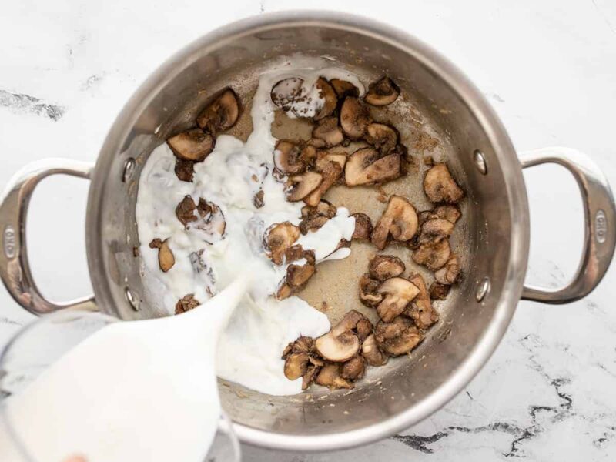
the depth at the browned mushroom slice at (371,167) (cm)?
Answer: 65.3cm.
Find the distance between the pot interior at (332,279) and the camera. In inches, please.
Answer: 26.0in.
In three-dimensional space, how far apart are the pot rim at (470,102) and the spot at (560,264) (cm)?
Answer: 13.6cm.
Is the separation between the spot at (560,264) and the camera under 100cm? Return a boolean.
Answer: True
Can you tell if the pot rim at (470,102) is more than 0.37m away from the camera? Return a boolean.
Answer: True
